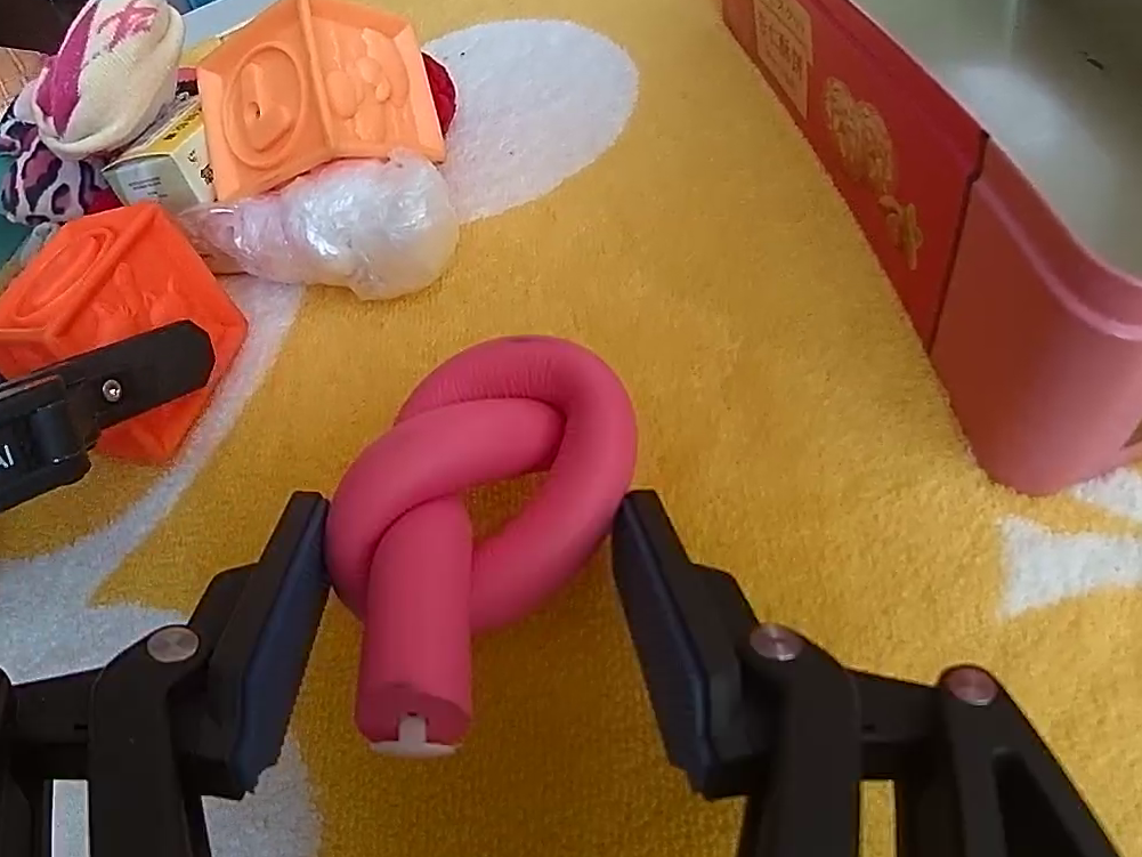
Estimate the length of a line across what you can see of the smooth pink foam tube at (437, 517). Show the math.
Actual size ≈ 3.9 cm
Edges: (355, 460), (548, 596)
Size in the image = √((548 - 355)² + (596 - 460)²) = 236 px
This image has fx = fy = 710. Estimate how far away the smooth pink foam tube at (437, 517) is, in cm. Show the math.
Depth = focal length · actual size / size in the image = 710 · 3.9 / 236 = 11.7 cm
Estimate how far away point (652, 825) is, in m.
0.097
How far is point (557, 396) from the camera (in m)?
0.130
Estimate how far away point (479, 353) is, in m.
0.138
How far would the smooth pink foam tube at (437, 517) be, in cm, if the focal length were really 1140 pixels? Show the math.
Depth = focal length · actual size / size in the image = 1140 · 3.9 / 236 = 18.8 cm
